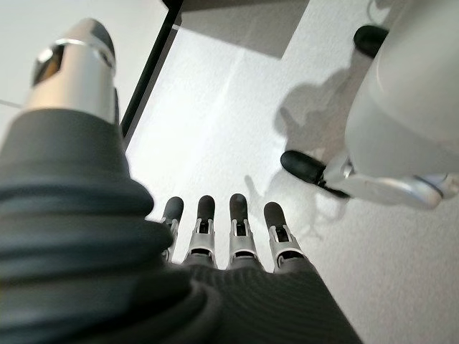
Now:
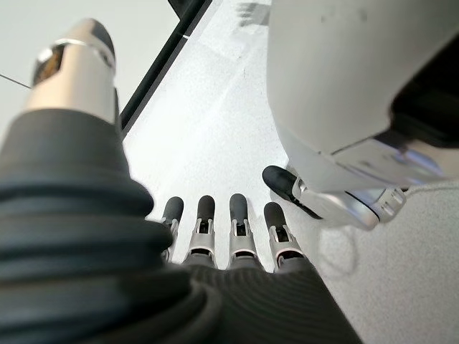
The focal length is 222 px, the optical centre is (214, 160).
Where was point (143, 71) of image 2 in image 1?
[139, 71]
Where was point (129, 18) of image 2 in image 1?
[118, 17]
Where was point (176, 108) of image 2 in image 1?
[178, 105]
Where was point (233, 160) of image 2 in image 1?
[247, 150]
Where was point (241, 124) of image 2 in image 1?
[249, 112]
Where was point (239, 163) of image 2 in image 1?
[254, 152]
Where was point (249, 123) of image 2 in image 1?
[258, 110]
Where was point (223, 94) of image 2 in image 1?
[226, 84]
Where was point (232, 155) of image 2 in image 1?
[244, 146]
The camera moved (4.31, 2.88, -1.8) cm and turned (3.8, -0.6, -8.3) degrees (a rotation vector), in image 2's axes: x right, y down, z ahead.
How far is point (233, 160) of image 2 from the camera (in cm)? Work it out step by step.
In image 1: (247, 150)
Lens distortion: small
Corrected for the turn = (247, 150) rotated by (-3.8, 0.6, 8.3) degrees = (249, 170)
Shift in x = 249 - 233 = 16 px
Pixels from centre = 249 - 214 = 35 px
Depth = (focal length × move right - pixels from centre × move ahead) / shift = (222 × 4.31 - 35 × (-1.8)) / 16 = (956.82 - (-63)) / 16 = 1019.82 / 16 = 63.7 cm
